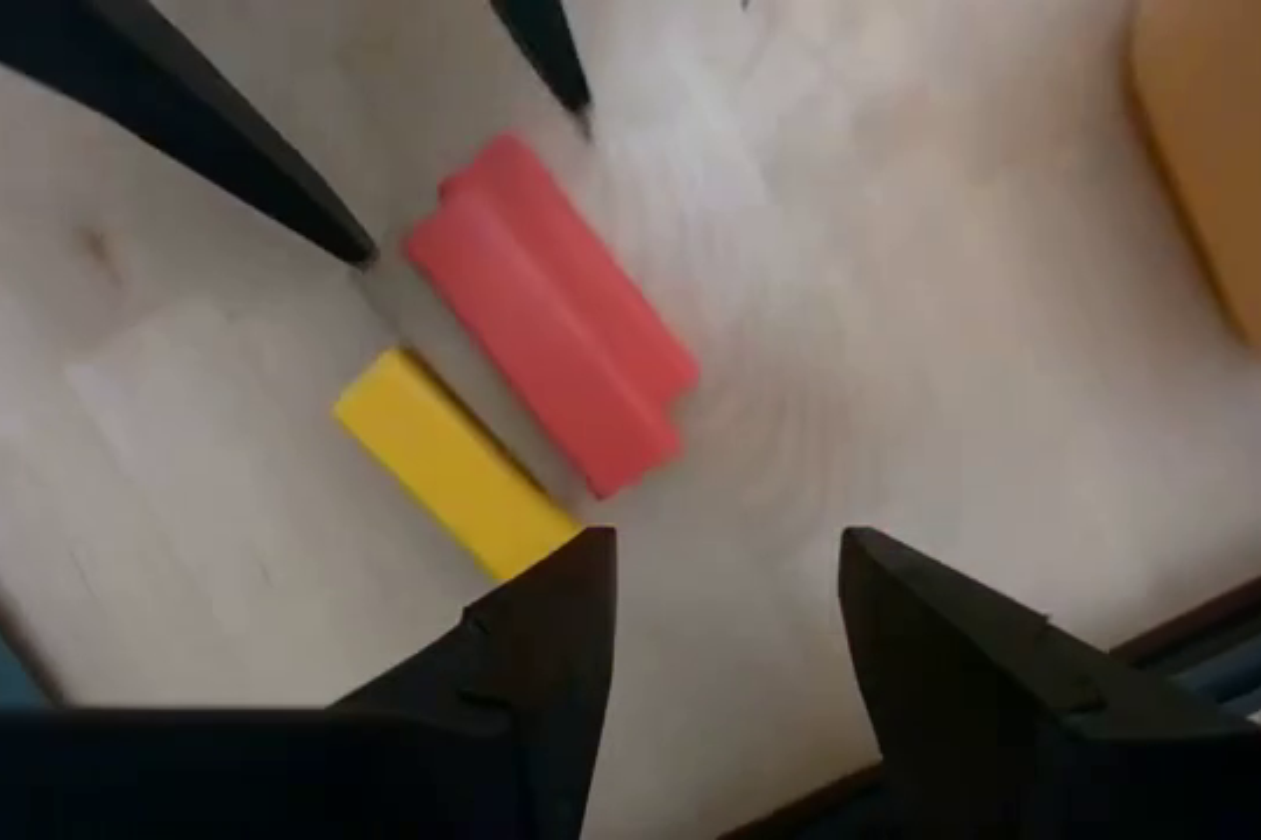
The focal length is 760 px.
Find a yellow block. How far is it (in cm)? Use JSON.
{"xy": [398, 411], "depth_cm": 18.0}
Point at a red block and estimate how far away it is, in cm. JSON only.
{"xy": [507, 253], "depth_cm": 17.0}
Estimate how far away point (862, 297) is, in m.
0.19
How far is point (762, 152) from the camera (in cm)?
18.9
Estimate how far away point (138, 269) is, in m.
0.19
